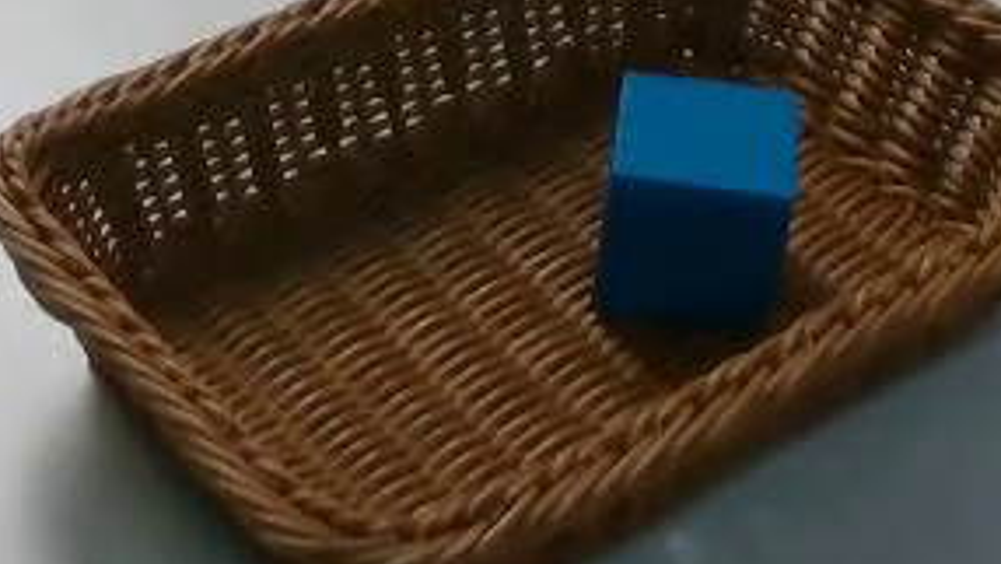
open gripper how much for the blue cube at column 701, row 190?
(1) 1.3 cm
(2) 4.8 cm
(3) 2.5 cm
(2)
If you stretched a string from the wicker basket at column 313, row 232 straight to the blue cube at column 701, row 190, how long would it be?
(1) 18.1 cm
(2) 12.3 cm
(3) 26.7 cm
(2)
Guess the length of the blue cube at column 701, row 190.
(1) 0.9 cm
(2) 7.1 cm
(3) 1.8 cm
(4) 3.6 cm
(2)
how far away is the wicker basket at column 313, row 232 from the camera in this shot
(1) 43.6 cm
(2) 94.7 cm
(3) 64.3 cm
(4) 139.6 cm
(3)
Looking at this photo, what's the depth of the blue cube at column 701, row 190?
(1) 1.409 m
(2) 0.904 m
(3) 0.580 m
(3)
